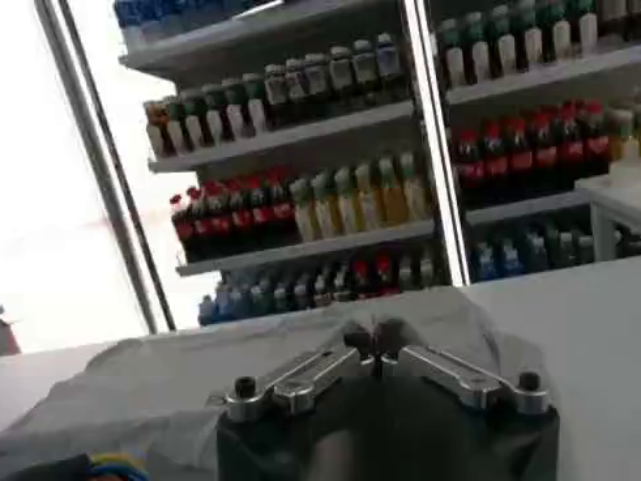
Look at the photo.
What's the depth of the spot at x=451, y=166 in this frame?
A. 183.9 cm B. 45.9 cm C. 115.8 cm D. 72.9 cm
C.
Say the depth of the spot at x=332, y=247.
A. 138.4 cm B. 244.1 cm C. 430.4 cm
A.
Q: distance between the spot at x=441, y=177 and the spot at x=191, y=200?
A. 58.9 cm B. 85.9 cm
B.
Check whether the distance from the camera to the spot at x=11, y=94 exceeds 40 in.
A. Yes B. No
A.
